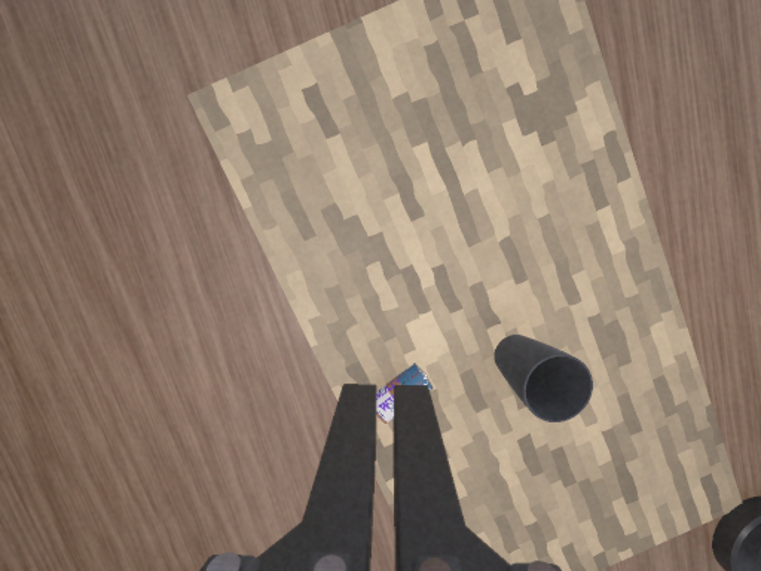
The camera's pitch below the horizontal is 81°.
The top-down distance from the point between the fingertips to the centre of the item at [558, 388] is 0.144 m.
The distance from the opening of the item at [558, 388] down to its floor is 0.070 m.
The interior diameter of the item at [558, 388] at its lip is 0.047 m.
